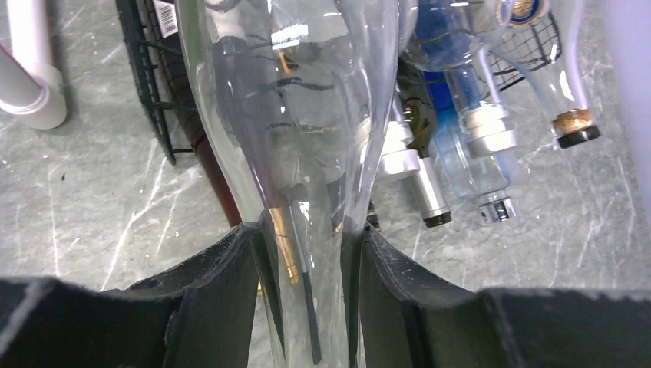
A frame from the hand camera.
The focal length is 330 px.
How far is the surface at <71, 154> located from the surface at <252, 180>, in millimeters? 266mm
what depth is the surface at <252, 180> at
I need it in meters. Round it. 0.10m
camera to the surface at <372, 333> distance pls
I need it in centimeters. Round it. 10cm
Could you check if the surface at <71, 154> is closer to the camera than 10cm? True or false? false
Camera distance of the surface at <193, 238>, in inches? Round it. 12in
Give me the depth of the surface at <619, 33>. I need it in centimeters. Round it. 64cm
